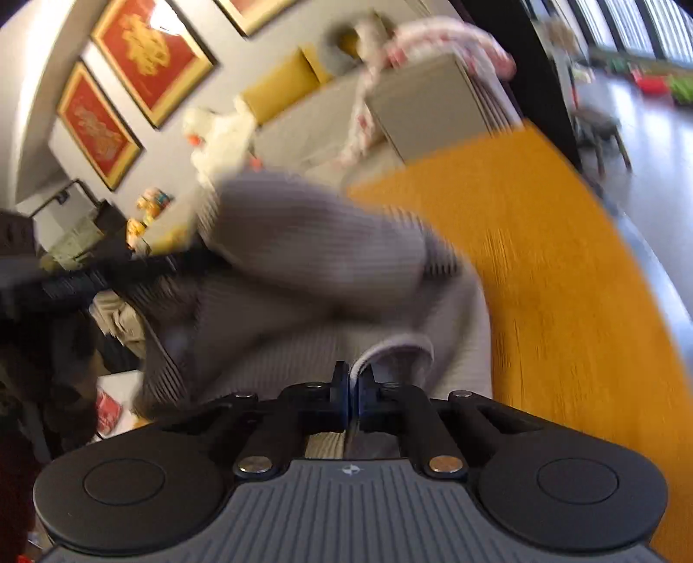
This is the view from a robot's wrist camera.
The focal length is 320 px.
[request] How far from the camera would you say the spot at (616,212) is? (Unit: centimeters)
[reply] 80.9 cm, roughly.
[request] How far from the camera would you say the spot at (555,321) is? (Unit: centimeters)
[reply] 15.3 cm, roughly.
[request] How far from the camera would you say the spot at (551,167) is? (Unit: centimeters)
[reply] 25.7 cm, roughly.
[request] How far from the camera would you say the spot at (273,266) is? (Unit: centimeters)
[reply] 14.5 cm, roughly.
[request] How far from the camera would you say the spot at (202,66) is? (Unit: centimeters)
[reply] 132.9 cm, roughly.
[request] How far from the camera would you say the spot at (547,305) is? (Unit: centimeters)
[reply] 16.3 cm, roughly.
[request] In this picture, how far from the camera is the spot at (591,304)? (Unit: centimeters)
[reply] Approximately 14.4 cm.
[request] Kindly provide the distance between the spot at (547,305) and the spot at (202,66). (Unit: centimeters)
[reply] That's roughly 196.9 cm.
